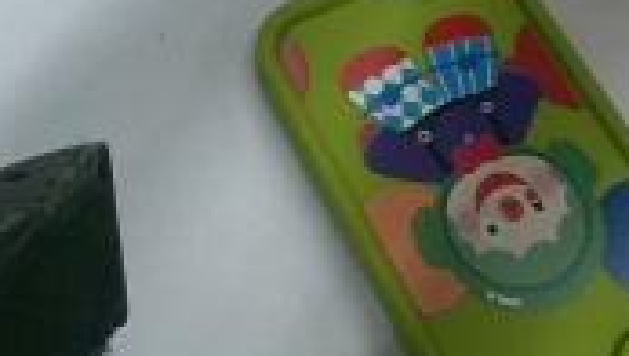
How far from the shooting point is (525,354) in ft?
0.56

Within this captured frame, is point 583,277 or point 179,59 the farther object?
point 179,59

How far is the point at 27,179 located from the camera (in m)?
0.09

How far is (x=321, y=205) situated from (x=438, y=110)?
37 millimetres

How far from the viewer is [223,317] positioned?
0.610 feet

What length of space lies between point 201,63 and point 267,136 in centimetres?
2.7

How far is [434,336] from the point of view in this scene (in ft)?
0.57

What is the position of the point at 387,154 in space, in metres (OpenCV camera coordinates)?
(0.018, -0.006, 0.188)

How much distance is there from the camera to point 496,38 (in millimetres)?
200

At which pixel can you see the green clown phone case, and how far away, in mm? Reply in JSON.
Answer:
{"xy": [532, 259], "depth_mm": 179}

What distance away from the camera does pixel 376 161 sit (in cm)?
18.8

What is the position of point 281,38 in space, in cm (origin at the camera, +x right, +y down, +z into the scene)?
(-0.8, -3.5, 19.9)

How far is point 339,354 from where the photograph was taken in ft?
0.60

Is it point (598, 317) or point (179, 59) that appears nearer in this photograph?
point (598, 317)

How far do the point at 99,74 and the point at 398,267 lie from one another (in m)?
0.09

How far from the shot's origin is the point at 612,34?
0.21 metres

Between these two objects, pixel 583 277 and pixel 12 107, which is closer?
pixel 583 277

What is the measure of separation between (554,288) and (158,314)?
8.9 centimetres
